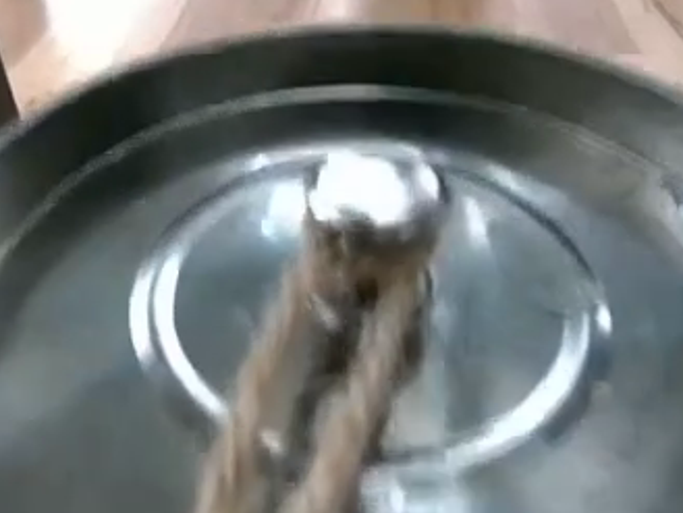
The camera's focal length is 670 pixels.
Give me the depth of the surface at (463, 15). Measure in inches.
12.1

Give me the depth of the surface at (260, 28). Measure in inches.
11.7

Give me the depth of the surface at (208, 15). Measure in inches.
12.2

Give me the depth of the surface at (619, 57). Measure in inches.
10.8

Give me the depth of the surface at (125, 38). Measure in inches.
11.5

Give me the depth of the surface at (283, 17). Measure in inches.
12.1

